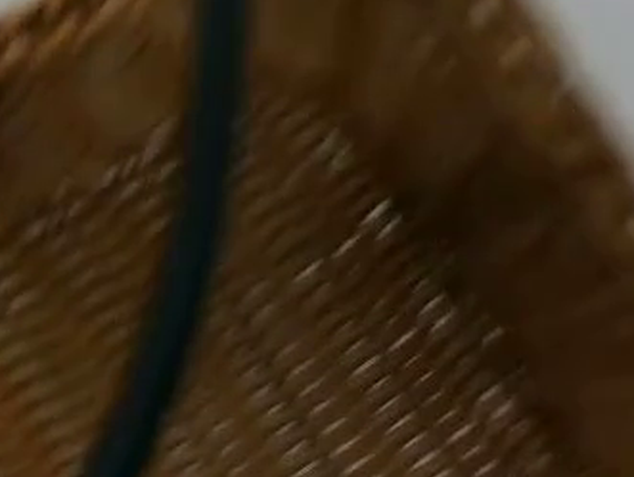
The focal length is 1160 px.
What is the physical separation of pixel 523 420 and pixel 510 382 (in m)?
0.012

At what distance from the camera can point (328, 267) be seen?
0.348m

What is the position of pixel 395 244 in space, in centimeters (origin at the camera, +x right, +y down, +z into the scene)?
(2.3, 0.2, 35.2)

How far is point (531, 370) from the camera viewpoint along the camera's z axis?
0.350 meters

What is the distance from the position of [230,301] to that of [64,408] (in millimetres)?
59

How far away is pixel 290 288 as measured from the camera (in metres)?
0.346

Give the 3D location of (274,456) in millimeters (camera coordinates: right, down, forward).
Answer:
(-12, 64, 338)

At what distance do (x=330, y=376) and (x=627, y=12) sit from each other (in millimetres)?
153

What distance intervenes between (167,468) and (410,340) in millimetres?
81

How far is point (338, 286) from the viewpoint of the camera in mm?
348

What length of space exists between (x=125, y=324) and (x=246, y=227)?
0.046 m

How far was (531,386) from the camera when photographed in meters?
0.350

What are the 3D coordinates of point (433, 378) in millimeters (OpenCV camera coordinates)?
(34, 41, 347)

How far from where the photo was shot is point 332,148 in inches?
13.84

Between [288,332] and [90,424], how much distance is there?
0.065 meters

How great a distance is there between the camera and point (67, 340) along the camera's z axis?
340mm

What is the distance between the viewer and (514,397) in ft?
1.144

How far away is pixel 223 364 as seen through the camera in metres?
0.340
